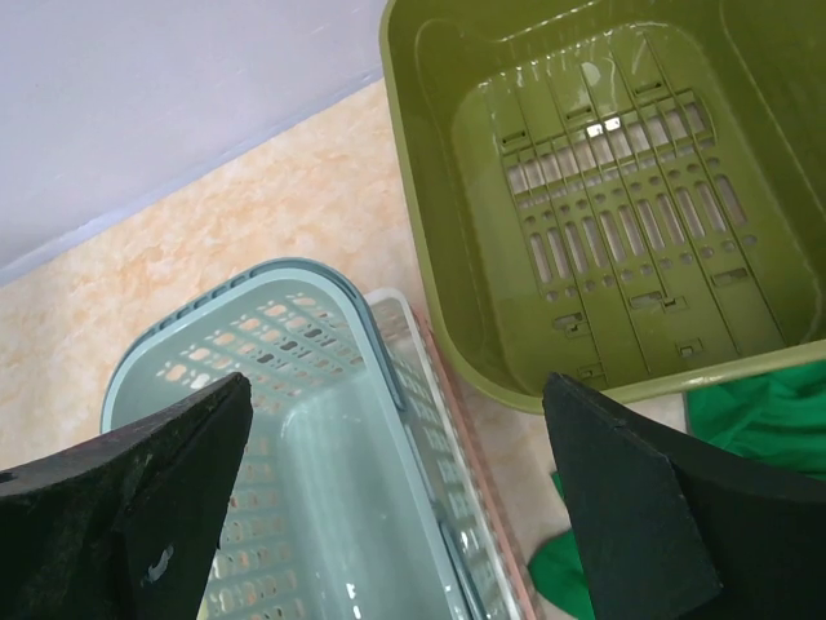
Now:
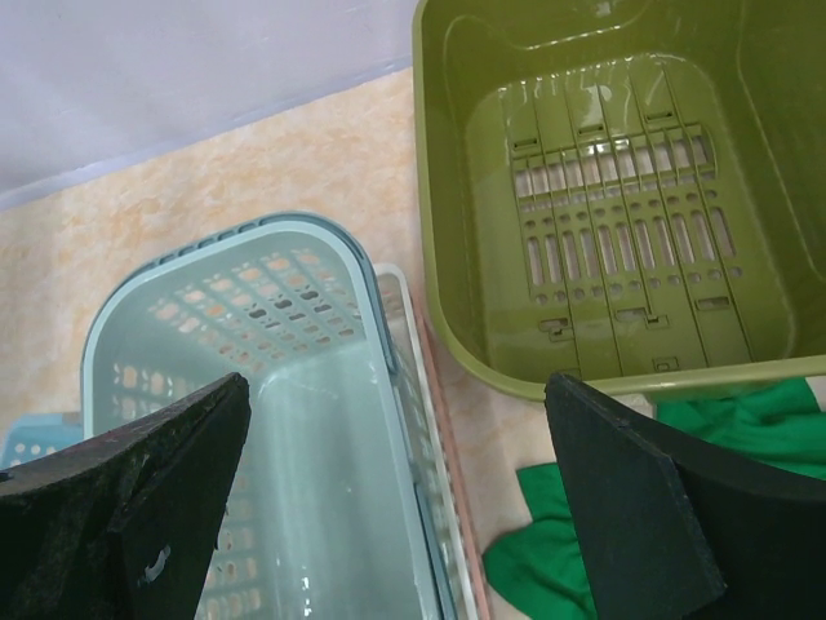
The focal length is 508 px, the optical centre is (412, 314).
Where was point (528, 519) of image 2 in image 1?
[568, 523]
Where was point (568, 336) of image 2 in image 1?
[584, 331]
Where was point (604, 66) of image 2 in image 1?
[584, 44]
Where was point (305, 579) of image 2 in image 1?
[355, 608]
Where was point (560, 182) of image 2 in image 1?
[555, 172]
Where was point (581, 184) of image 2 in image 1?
[576, 170]
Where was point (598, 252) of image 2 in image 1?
[603, 239]
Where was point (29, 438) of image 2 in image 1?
hidden
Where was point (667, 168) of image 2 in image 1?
[664, 141]
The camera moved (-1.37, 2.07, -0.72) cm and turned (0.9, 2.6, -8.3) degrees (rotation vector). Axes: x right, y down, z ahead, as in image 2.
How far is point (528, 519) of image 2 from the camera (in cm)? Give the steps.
In image 1: (568, 523)
Lens distortion: small
Without the rotation = (568, 523) rotated by (-0.9, -2.6, 8.3) degrees = (512, 549)
Parallax in y = 549 − 519 = 30 px
Pixels from centre = 549 − 314 = 235 px
Depth = (focal length × move down − pixels from centre × move ahead) / parallax = (508 × 2.07 − 235 × (-0.72)) / 30 = (1051.56 − (-169.2)) / 30 = 1220.76 / 30 = 40.7 cm
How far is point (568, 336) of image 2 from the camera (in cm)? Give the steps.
In image 1: (584, 331)
Lens distortion: small
Without the rotation = (584, 331) rotated by (-0.9, -2.6, 8.3) degrees = (554, 361)
Parallax in y = 361 − 336 = 25 px
Pixels from centre = 361 − 314 = 47 px
Depth = (focal length × move down − pixels from centre × move ahead) / parallax = (508 × 2.07 − 47 × (-0.72)) / 25 = (1051.56 − (-33.84)) / 25 = 1085.4 / 25 = 43.4 cm
